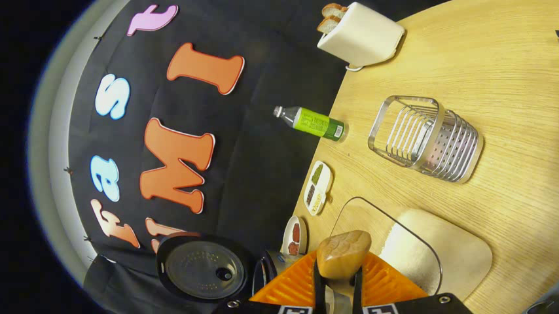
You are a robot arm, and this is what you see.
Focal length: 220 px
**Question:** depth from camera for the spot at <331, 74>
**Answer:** The camera is 0.74 meters from the spot at <331, 74>.

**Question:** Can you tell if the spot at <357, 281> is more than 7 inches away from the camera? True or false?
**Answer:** False

